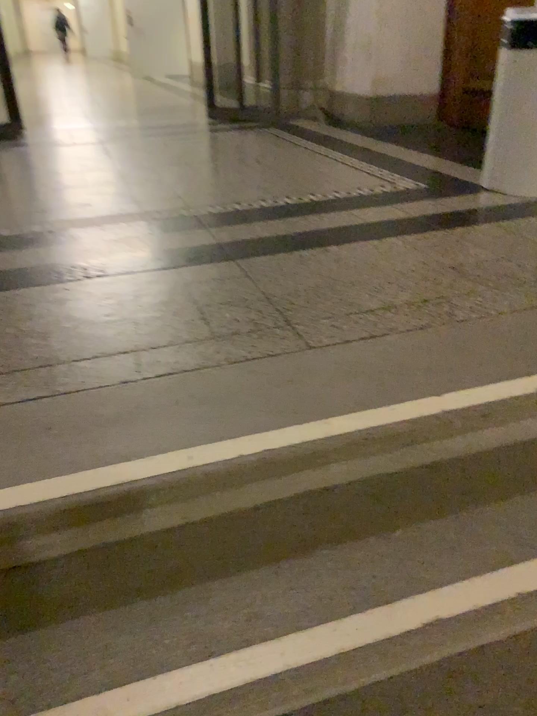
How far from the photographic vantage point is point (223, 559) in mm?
1055

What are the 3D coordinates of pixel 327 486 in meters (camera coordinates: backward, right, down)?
(-1.21, 0.12, 0.28)

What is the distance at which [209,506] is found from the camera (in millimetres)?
1150

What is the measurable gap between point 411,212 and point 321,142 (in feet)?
6.16

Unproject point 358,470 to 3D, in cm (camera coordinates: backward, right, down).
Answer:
(-123, 19, 25)

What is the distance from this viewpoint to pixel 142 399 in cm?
124

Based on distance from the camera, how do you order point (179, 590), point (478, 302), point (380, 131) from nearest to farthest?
point (179, 590)
point (478, 302)
point (380, 131)

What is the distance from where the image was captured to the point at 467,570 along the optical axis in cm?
102

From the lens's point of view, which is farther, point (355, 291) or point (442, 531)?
point (355, 291)

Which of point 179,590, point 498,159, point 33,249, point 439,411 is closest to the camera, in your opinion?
point 179,590

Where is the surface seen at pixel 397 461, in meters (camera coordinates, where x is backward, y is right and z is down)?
(-1.24, 0.27, 0.23)

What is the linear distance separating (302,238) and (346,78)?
302cm

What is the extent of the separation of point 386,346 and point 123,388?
617 millimetres

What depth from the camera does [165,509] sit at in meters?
1.11

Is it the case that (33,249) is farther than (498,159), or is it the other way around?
(498,159)

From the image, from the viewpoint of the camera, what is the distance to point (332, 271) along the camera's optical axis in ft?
6.18

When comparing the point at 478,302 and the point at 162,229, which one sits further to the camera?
the point at 162,229

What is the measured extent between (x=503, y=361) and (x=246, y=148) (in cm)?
301

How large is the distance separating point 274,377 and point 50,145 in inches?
145

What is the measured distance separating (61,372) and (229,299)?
1.76 ft

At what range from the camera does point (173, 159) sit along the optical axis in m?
3.64

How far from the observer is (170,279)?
1.85 m

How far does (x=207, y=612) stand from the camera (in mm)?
959
